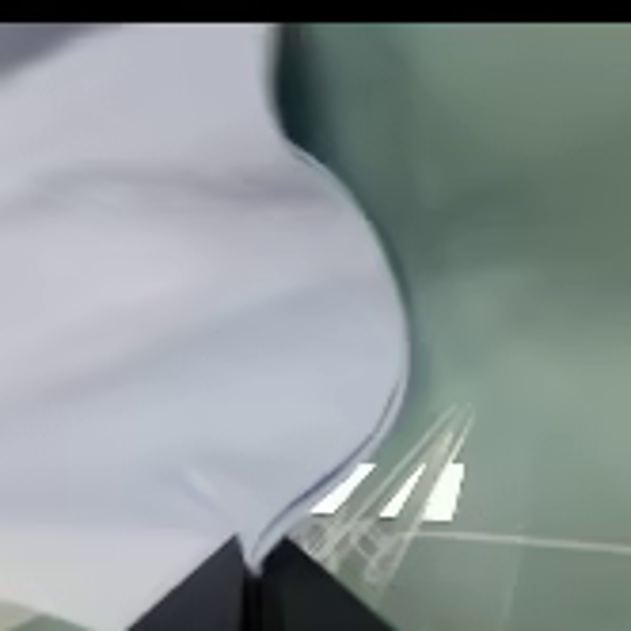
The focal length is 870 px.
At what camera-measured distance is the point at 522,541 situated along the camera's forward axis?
0.207m

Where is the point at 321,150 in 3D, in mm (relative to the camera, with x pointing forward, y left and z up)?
(181, -1, 33)

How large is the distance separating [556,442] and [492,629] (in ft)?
0.221

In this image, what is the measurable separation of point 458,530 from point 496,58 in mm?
113

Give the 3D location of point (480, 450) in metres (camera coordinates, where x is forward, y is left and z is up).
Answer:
(0.199, -0.037, -0.031)

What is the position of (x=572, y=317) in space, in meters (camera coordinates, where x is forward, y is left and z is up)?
(0.173, -0.049, -0.001)

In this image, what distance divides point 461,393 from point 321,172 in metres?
0.057

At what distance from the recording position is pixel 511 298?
0.178m

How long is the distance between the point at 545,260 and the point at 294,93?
5.8 cm

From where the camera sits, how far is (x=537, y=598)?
213 millimetres

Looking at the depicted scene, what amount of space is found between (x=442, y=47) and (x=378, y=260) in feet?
0.149

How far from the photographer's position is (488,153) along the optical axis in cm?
16.6

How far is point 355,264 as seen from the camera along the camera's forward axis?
0.190 m

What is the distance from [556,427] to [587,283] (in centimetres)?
3.5

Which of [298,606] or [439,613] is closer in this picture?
[298,606]

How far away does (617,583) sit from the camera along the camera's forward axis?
19.8 cm

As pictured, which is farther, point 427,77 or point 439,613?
point 439,613

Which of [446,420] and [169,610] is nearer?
[169,610]

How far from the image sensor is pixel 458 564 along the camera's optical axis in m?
0.221

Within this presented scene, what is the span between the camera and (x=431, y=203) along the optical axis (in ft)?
0.579

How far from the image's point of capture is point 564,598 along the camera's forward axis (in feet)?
0.685
